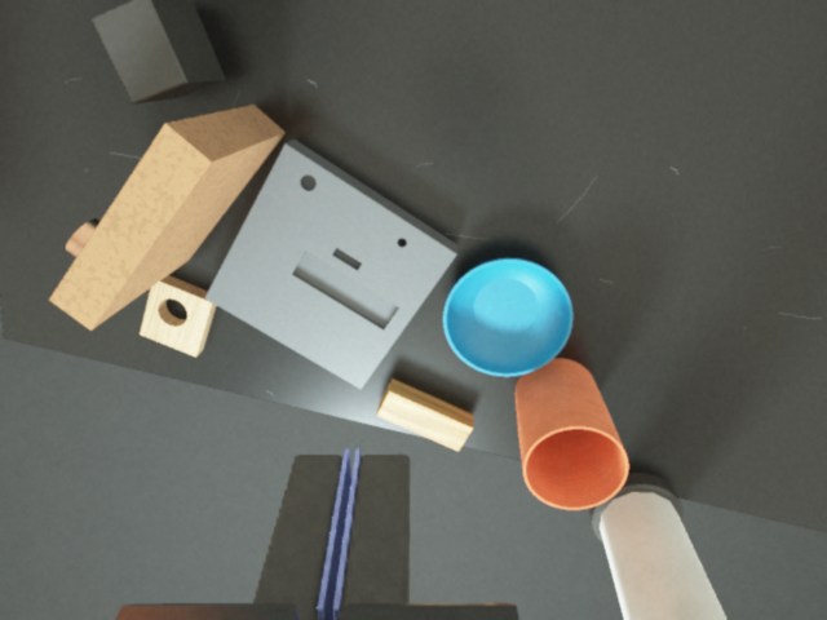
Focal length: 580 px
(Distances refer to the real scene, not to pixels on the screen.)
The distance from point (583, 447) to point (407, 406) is 16cm.
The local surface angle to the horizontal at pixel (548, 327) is 37 deg.
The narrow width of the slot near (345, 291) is 3cm.
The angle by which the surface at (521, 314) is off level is 0 deg.
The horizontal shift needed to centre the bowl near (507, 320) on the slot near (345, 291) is 14cm.
